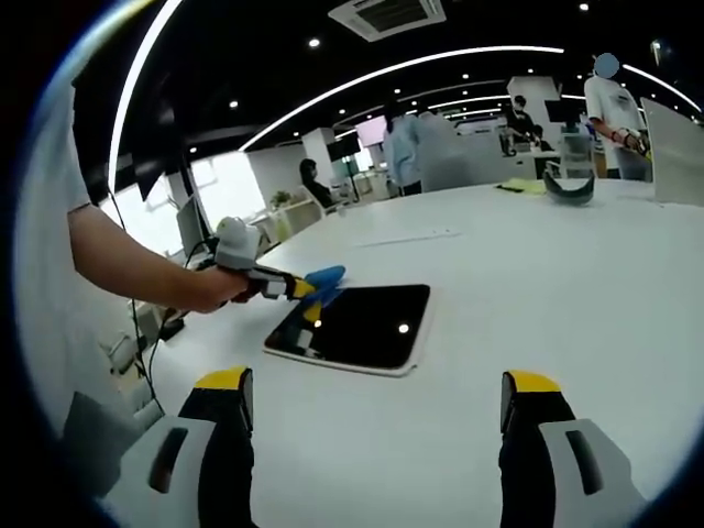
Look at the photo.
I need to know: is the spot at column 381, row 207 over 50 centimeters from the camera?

yes

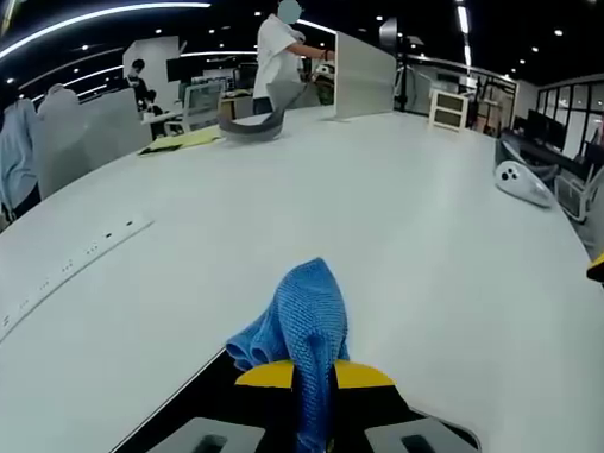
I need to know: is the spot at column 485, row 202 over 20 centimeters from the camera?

yes

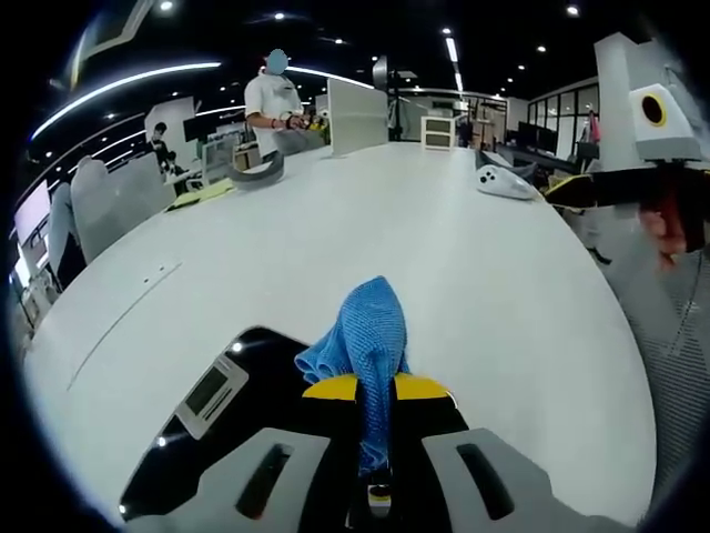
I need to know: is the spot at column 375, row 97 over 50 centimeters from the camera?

yes

